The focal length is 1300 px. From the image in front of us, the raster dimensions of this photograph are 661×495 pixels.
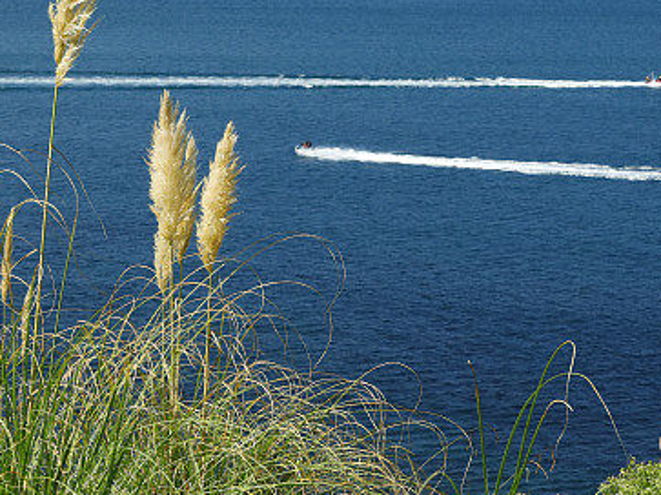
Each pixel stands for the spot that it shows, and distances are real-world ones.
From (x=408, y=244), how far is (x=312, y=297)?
19.6ft

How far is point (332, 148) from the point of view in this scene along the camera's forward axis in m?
52.6

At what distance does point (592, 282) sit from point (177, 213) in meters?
32.7

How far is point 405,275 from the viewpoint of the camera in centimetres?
3776

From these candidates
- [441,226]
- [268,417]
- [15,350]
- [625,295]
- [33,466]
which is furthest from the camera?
[441,226]

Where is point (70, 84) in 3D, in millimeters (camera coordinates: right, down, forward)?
(-12662, -7975, 63960)

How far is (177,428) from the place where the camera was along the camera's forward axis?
495 cm

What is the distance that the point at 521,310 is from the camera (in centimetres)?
3462

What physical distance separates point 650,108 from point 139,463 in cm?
5848

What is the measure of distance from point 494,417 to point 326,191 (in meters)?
19.7

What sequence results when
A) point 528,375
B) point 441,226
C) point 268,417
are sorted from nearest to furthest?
1. point 268,417
2. point 528,375
3. point 441,226

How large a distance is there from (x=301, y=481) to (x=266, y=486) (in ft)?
1.88

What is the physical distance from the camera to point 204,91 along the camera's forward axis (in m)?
63.0

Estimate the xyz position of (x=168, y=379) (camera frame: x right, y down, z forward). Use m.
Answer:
(-0.64, 0.52, 5.26)

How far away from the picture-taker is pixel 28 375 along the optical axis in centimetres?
499

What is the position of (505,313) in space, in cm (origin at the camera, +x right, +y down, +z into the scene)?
(466, 177, 3440)

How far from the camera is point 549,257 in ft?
129

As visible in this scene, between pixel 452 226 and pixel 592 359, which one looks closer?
pixel 592 359

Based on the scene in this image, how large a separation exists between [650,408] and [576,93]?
37731mm

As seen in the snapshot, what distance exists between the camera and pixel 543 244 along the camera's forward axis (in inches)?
1601

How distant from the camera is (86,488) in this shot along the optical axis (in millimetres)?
4128

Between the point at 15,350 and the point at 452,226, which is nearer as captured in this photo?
the point at 15,350

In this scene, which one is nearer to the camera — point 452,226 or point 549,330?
point 549,330
